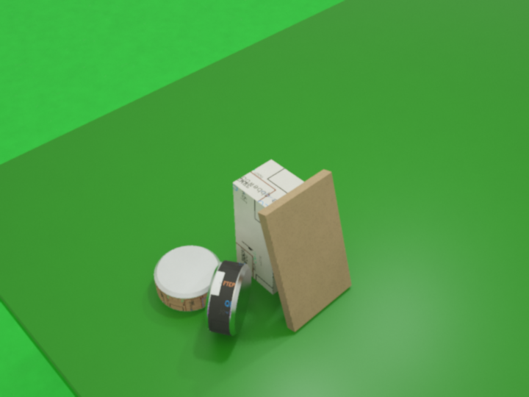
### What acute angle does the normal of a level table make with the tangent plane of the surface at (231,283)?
77 degrees.

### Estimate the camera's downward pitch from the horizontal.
43 degrees.

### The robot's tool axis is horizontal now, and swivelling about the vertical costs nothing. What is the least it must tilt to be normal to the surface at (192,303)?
0 degrees.

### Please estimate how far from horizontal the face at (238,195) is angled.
90 degrees.

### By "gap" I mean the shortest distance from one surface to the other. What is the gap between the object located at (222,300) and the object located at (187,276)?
5 millimeters.

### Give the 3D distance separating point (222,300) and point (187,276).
91 millimeters.

